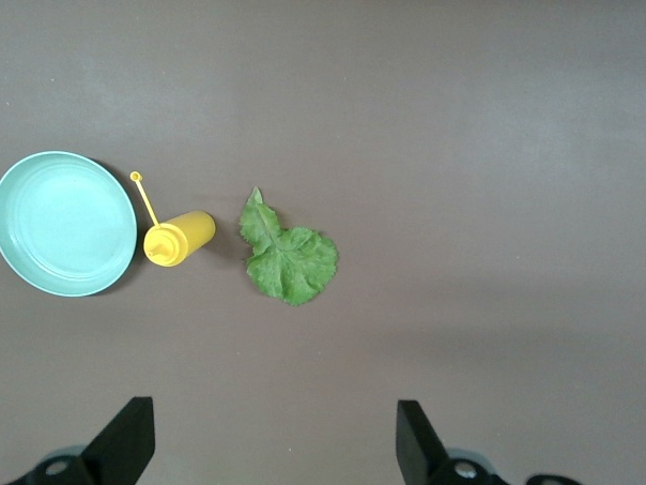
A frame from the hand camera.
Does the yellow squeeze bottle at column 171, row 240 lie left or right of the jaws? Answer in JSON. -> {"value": "left"}
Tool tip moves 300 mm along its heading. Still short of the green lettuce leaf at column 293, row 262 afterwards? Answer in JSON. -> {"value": true}
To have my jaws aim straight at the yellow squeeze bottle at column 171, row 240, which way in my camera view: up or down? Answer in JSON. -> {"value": "up"}
